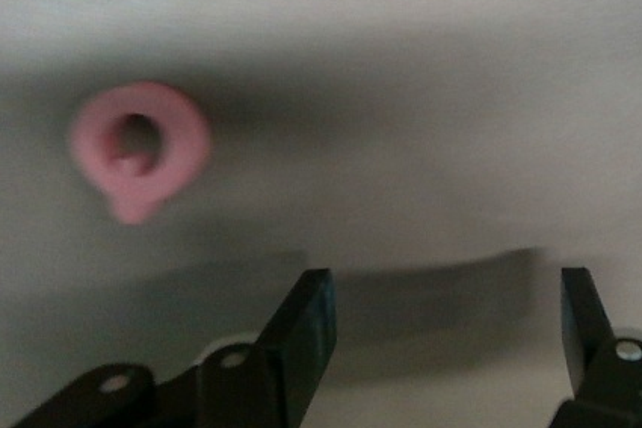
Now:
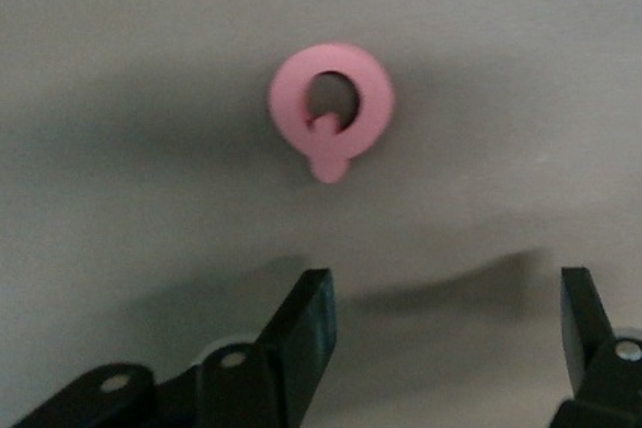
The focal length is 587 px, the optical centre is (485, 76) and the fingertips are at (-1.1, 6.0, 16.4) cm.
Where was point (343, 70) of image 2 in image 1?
[149, 113]
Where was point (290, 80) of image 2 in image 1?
[91, 120]
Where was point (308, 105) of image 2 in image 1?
[110, 144]
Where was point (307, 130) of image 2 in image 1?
[107, 170]
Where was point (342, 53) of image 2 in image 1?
[151, 96]
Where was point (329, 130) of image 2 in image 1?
[132, 171]
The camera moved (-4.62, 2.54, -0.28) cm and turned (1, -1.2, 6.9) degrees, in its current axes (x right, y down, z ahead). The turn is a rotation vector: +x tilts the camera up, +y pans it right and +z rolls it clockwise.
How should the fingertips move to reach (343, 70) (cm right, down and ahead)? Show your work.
In image 1: (149, 113)
Lens distortion: small
Without the rotation = (149, 113) rotated by (-1, 1.2, -6.9) degrees = (172, 162)
Parallax in x = 172 - 343 = -171 px
Pixels from centre = 172 - 485 = -313 px
Depth = (focal length · move right - pixels from centre · move ahead) / parallax = (587 · (-4.62) - (-313) · (-0.28)) / (-171) = (-2711.94 - 87.64) / (-171) = -2799.58 / (-171) = 16.4 cm
Right of the camera = (x - centre x) · depth / focal length = (343 - 485) · 16.4 / 587 = -4.0 cm
Down from the camera = (y - centre y) · depth / focal length = (70 - 76) · 16.4 / 587 = -0.2 cm
Offset = (right, down, depth) - fingertips = (-4.0, -0.2, 16.4) - (-1.1, 6.0, 16.4) = (-2.9, -6.2, 0.0) cm
Between the fingers? no
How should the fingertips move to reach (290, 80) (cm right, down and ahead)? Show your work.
In image 1: (91, 120)
Lens distortion: small
Without the rotation = (91, 120) rotated by (-1, 1.2, -6.9) degrees = (116, 175)
Parallax in x = 116 - 290 = -174 px
Pixels from centre = 116 - 485 = -369 px
Depth = (focal length · move right - pixels from centre · move ahead) / parallax = (587 · (-4.62) - (-369) · (-0.28)) / (-174) = (-2711.94 - 103.32) / (-174) = -2815.26 / (-174) = 16.2 cm
Right of the camera = (x - centre x) · depth / focal length = (290 - 485) · 16.2 / 587 = -5.4 cm
Down from the camera = (y - centre y) · depth / focal length = (80 - 76) · 16.2 / 587 = 0.1 cm
Offset = (right, down, depth) - fingertips = (-5.4, 0.1, 16.2) - (-1.1, 6.0, 16.4) = (-4.3, -5.9, -0.2) cm
Between the fingers? no
